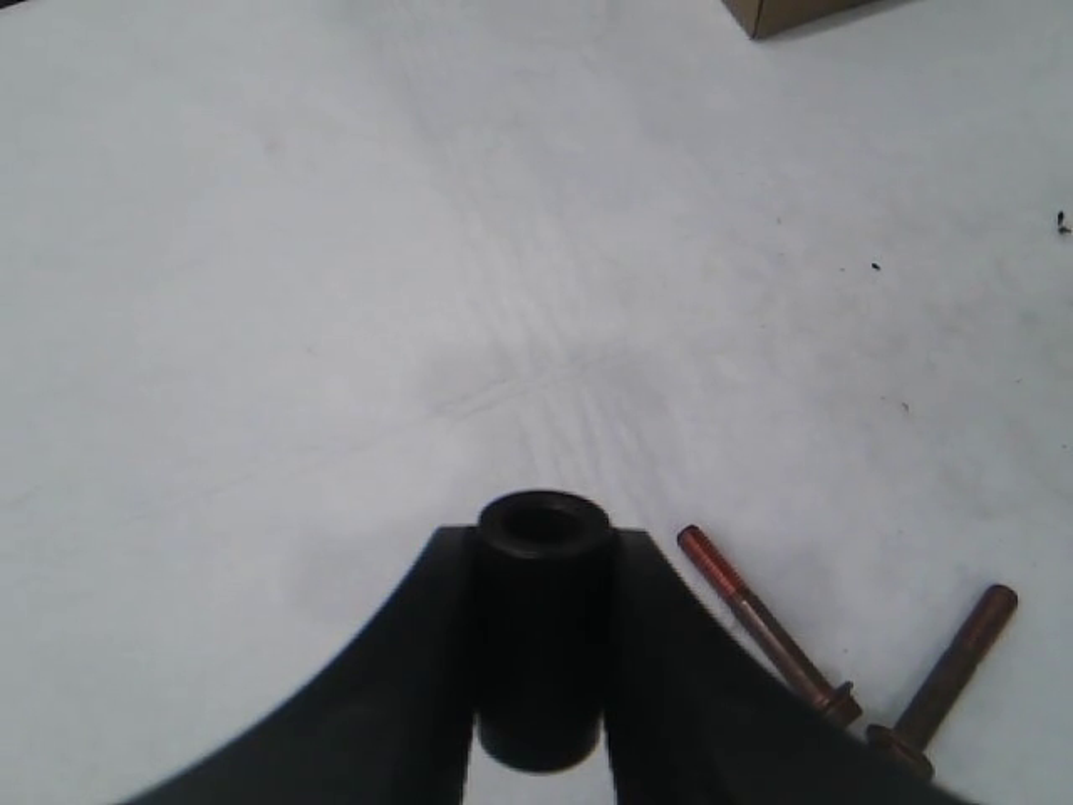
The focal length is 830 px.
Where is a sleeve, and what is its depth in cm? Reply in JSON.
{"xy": [540, 646], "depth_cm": 10.4}
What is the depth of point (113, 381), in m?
0.319
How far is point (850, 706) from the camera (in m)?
0.246
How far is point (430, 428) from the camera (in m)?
0.305
